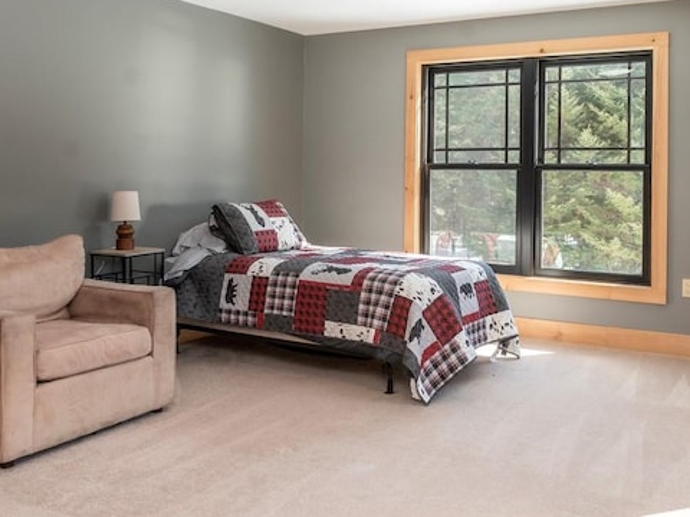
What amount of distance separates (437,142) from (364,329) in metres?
2.31

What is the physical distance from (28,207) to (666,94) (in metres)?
3.93

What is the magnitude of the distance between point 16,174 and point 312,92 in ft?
9.05

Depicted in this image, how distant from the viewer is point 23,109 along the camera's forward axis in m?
4.12

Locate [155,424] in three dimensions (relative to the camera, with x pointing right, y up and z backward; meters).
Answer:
(-0.86, -0.76, -3.41)

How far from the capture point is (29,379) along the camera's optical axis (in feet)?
9.56

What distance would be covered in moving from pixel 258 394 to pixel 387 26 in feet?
10.6

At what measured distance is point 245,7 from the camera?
524cm

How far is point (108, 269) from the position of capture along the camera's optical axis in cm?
461

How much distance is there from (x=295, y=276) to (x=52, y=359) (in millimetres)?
1556

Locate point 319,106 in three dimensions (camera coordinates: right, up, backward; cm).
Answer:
(-21, 126, -618)

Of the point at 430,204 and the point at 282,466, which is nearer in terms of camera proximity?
the point at 282,466

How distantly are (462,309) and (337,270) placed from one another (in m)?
0.73

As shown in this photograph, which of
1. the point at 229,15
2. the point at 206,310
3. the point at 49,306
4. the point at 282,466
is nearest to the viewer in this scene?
the point at 282,466

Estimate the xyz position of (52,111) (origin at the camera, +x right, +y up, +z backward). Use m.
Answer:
(-1.64, 0.83, -4.27)

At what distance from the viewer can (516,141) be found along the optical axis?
535 centimetres

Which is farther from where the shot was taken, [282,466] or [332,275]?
[332,275]

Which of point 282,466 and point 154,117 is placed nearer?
point 282,466

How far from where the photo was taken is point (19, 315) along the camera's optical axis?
290 cm

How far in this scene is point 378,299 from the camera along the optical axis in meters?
3.89

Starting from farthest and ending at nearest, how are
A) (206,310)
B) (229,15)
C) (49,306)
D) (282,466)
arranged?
(229,15), (206,310), (49,306), (282,466)

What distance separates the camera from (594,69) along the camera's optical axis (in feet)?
16.5

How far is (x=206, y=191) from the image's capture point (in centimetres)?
533
